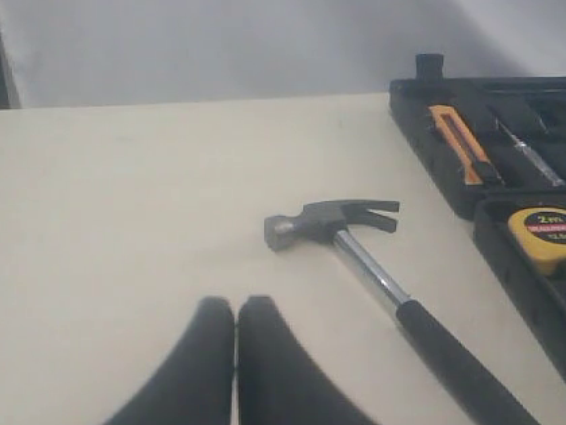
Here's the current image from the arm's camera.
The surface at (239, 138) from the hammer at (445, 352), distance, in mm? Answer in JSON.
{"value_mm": 301}

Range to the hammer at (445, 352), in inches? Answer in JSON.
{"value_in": 14.7}

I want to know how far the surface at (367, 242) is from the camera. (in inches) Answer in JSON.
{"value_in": 18.7}

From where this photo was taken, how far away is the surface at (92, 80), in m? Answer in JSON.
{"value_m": 0.856}

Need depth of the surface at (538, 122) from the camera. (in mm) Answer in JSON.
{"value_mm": 598}

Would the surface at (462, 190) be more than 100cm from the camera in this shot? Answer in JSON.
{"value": false}

